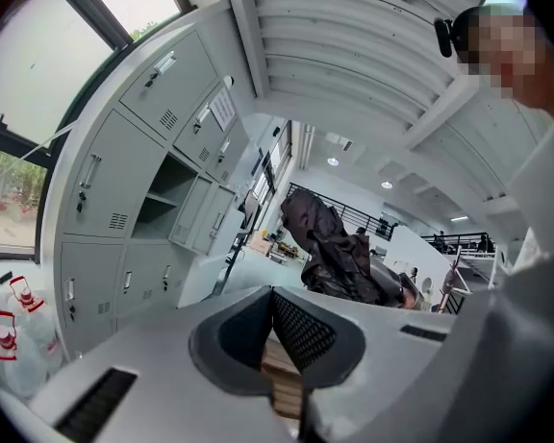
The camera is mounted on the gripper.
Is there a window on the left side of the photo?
Yes, there is a window on the left side.

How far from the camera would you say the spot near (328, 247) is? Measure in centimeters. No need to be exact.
18

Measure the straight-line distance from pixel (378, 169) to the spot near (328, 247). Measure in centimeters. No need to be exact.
646

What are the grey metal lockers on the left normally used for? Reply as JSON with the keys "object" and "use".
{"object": "grey metal lockers", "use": "storing belongings or supplies securely"}

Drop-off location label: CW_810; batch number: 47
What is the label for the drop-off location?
The drop-off location label is CW_810.

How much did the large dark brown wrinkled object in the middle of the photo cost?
I can't tell its price from the photo.

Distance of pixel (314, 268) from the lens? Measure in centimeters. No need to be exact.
19

